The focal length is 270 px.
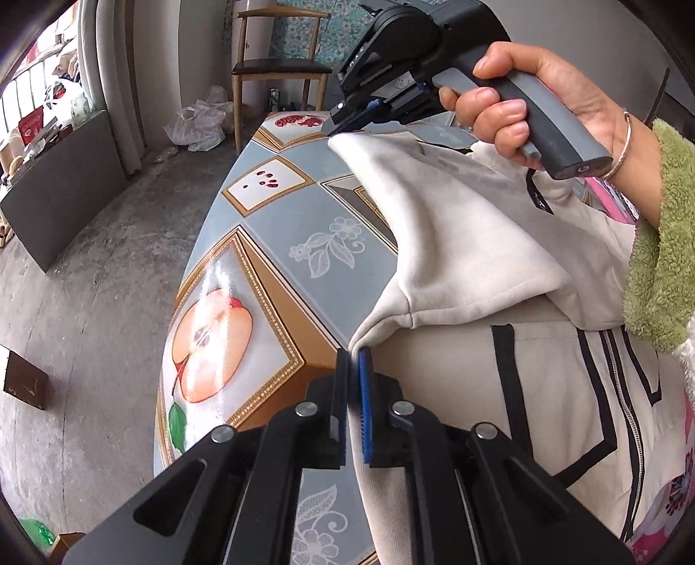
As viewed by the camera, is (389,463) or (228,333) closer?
(389,463)

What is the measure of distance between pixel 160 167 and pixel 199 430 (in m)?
1.310

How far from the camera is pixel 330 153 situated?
246 mm

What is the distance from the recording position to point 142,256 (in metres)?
0.669

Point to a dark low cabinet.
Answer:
(65, 187)

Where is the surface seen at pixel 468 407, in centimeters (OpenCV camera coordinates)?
(6.2, 5.9, 11.8)

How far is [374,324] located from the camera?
0.132 m

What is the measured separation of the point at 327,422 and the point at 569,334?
0.627 feet

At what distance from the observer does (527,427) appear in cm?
11.1

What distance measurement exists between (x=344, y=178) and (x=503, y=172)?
224 millimetres

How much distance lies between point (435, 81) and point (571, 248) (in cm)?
22.3

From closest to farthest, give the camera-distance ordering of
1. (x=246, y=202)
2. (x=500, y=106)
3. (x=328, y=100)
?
(x=500, y=106)
(x=246, y=202)
(x=328, y=100)

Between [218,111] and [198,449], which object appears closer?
[198,449]

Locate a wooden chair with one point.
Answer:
[278,65]

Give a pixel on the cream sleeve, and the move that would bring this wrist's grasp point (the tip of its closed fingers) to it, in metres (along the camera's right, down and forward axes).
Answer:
(417, 209), offset (0.047, -0.091, 0.039)

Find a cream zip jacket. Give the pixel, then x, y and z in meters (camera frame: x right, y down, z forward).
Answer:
[469, 374], at (0.066, 0.044, 0.129)

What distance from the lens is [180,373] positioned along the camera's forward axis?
130 millimetres

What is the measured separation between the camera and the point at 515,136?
0.120m

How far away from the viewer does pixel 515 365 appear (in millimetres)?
134

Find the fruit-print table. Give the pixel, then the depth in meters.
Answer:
(269, 244), 0.170 meters

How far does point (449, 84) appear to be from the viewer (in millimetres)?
131

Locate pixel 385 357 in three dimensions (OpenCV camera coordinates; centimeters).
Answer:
(1.9, 3.2, 13.0)
